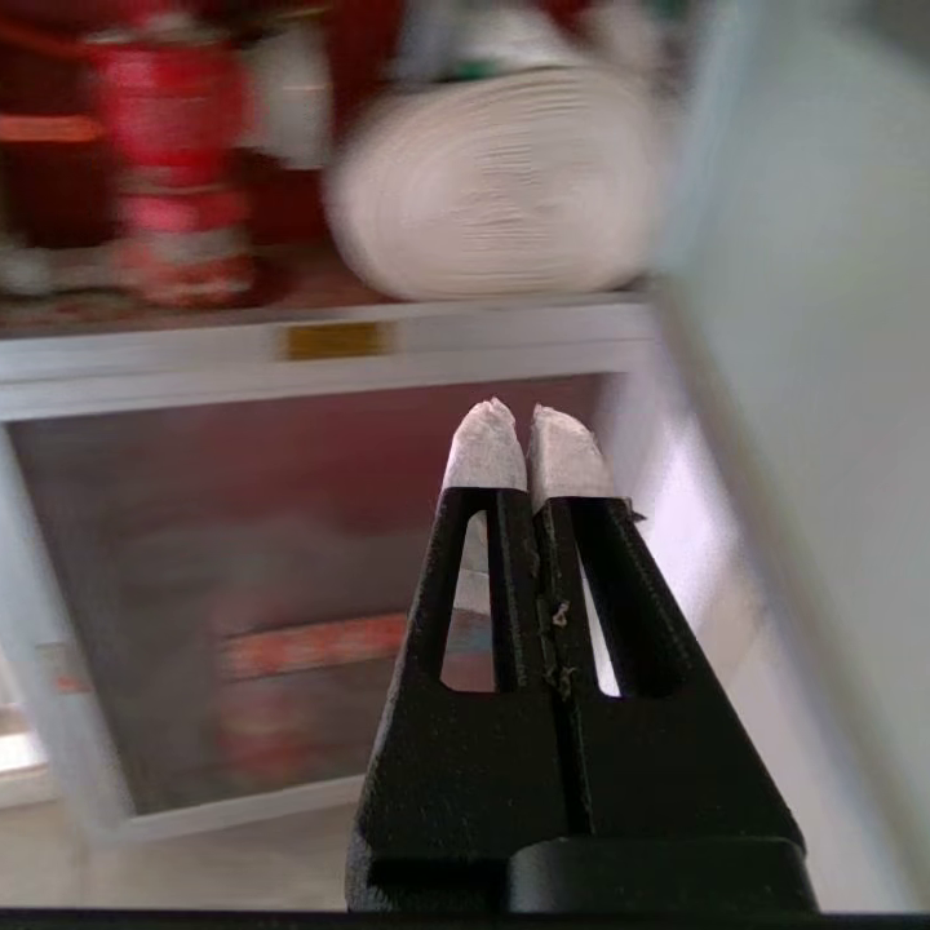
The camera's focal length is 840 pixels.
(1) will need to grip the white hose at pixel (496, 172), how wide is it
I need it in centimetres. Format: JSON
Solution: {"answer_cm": 17.0}
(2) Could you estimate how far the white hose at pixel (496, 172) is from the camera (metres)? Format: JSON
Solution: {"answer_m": 0.663}
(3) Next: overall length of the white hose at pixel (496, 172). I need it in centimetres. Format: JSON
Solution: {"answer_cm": 26.9}
